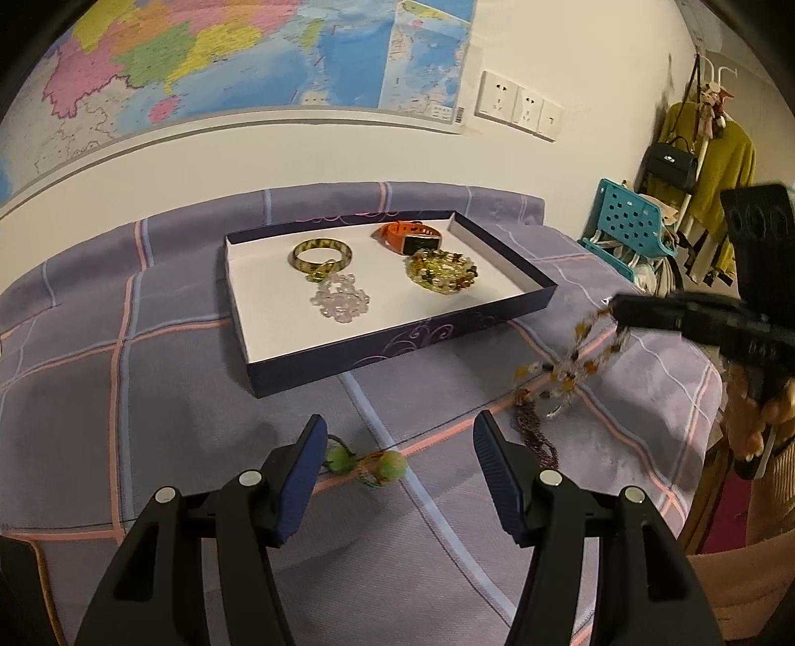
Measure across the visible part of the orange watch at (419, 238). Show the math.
True size ≈ 6.5 cm
Edges: (383, 238), (440, 238)
Size in pixels = 440 − 383 = 57 px
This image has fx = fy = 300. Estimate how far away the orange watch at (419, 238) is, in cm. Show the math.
Depth = focal length × true size / size in pixels = 300 × 6.5 / 57 = 34.2 cm
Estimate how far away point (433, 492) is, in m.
0.152
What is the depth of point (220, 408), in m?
0.163
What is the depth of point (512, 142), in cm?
46.4
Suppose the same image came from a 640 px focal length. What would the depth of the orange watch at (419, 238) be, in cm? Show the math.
Depth = focal length × true size / size in pixels = 640 × 6.5 / 57 = 73.0 cm
